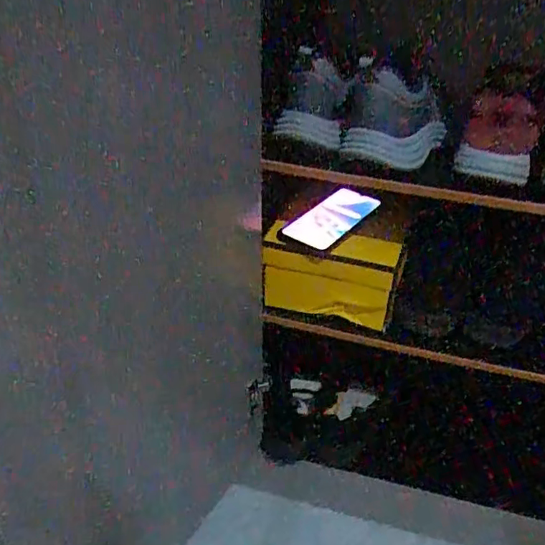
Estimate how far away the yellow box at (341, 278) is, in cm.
77.9
